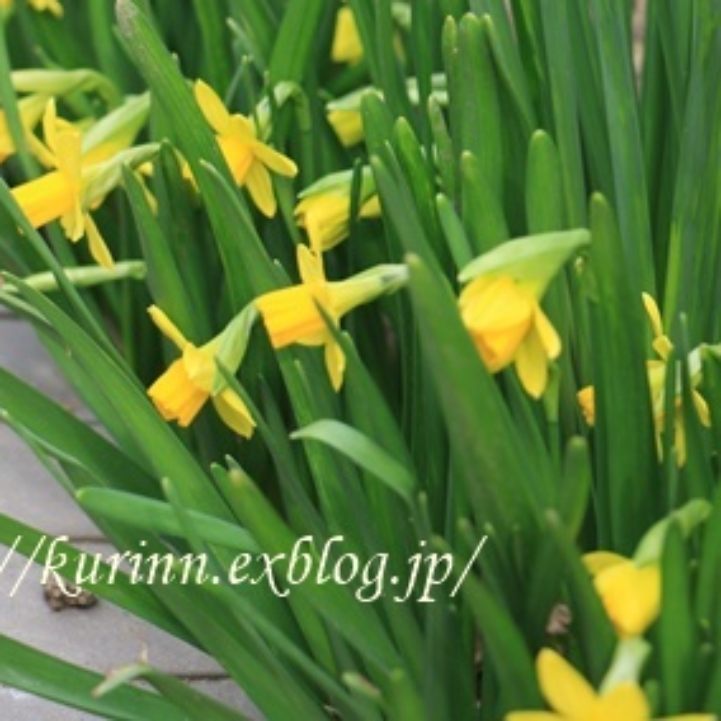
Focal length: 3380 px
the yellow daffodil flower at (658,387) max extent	2.2 inches
